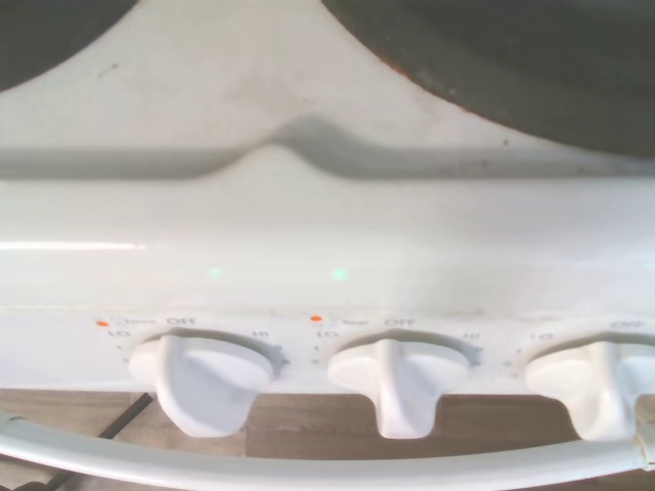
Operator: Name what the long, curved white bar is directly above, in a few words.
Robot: The wood-look floor
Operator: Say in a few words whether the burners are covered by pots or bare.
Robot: Bare, as far as visible
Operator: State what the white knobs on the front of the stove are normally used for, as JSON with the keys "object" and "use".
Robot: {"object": "stove knob", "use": "turning a burner on or off and setting its heat"}
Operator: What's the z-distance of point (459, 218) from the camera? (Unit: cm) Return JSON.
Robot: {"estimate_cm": 16.1}
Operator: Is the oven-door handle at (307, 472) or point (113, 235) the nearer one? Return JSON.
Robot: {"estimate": "point (113, 235)"}
